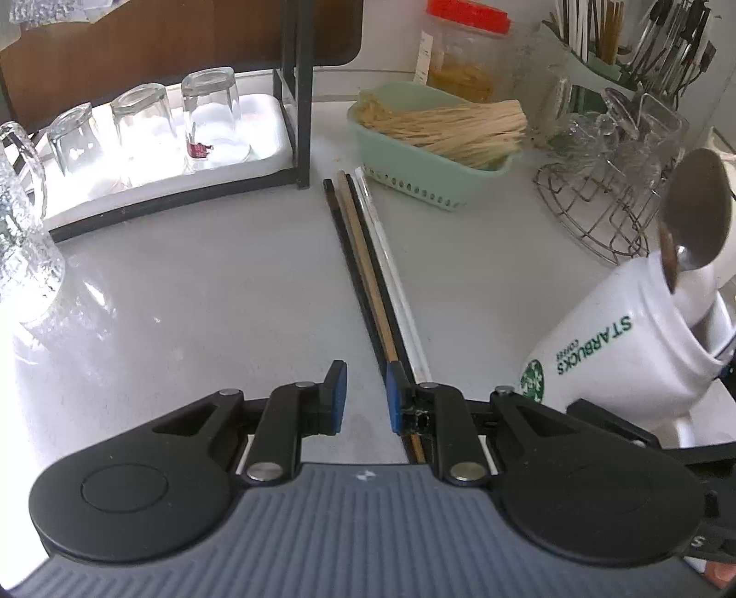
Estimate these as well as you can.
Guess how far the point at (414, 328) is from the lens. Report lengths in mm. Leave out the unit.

216

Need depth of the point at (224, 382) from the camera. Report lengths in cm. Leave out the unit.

18.2

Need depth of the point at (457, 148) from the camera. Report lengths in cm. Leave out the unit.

25.4

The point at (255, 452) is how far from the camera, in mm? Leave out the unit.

64

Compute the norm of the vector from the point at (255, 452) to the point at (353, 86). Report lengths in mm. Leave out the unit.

425

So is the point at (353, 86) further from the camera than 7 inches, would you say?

Yes.

